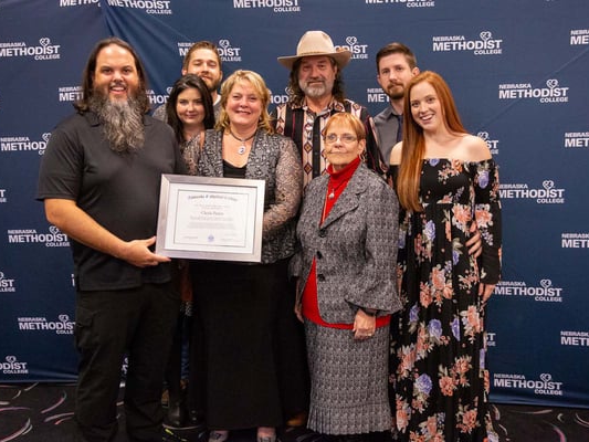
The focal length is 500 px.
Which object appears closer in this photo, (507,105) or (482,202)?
(482,202)

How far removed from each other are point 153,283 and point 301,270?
28.5 inches

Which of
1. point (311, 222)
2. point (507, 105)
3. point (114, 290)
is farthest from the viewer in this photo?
point (507, 105)

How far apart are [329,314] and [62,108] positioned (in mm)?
2387

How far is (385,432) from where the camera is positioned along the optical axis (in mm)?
2673

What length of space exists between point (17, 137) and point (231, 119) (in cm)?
191

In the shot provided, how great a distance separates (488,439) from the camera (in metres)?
2.43

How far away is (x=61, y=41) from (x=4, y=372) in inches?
93.1

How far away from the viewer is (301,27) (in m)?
3.26

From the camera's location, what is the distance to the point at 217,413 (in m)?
2.54

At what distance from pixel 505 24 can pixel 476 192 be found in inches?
55.2

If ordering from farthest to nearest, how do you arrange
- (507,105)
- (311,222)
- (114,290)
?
1. (507,105)
2. (311,222)
3. (114,290)

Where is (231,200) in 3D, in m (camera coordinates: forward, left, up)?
(2.17, 0.28, 0.09)

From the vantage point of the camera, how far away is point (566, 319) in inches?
126

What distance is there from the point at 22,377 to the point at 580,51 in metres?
4.29

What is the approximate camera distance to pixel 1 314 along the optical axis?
11.5 feet

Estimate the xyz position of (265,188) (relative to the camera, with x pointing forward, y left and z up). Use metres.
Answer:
(2.40, 0.14, 0.16)

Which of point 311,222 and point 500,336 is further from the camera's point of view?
point 500,336

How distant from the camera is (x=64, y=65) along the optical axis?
11.0 ft

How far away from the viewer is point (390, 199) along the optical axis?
2329 mm

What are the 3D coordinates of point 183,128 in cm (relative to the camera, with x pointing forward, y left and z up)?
(276, 62, 52)

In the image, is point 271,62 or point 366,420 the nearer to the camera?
point 366,420

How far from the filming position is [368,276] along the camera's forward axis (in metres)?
2.28
